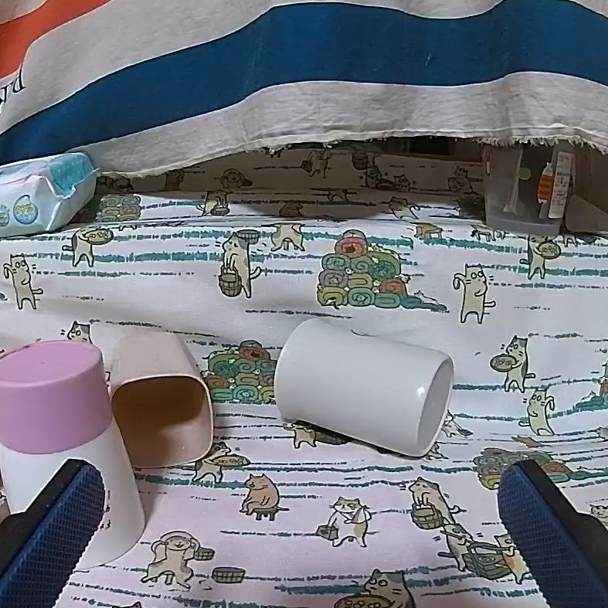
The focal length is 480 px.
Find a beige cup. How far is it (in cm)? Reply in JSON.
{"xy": [158, 395], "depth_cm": 35.4}
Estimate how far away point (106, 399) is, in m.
0.219
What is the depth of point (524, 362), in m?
0.404
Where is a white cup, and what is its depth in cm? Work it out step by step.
Location: (378, 391)
Edges: (348, 436), (375, 337)
Span in pixels = sqrt((375 - 348)^2 + (436 - 337)^2) = 103 px
Actual span ≈ 7.3 cm
Depth = focal length * actual span / span in pixels = 480 * 7.3 / 103 = 34.0 cm
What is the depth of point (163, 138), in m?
0.398
